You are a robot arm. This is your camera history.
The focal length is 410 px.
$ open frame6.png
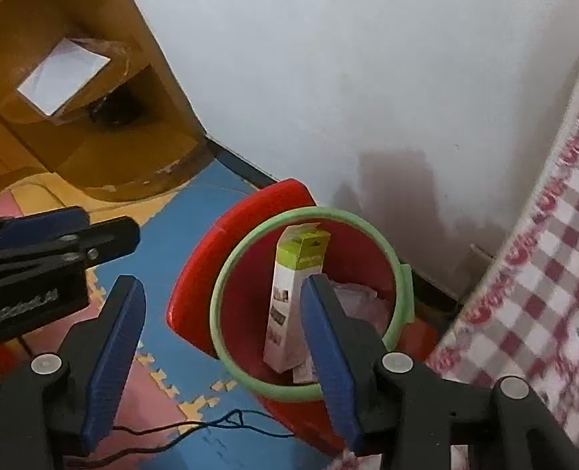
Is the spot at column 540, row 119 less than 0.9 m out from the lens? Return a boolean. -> True
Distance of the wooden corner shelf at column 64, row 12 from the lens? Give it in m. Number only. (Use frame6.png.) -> 0.940
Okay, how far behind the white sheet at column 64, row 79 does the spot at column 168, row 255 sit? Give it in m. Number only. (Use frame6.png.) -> 0.243
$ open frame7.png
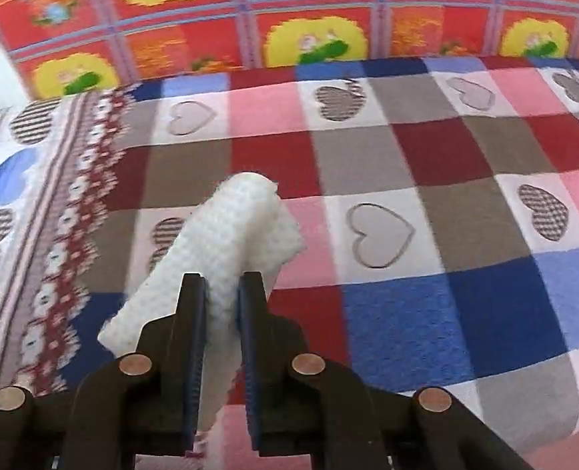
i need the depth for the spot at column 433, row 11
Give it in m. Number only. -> 0.392
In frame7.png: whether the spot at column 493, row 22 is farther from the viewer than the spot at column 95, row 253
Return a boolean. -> True
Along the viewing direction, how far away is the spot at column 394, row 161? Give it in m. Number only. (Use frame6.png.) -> 0.603
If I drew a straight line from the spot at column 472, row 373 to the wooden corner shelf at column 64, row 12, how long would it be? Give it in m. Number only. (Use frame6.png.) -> 1.274
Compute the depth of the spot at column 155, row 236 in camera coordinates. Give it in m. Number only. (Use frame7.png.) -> 0.310
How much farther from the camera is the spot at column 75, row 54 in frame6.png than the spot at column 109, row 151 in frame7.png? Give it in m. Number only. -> 0.570
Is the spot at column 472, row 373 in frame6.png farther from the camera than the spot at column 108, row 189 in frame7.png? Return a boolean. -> False
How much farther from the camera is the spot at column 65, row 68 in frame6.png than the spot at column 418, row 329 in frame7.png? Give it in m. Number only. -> 0.673
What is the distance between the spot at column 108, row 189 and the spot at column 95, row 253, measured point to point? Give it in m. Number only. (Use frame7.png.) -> 0.070
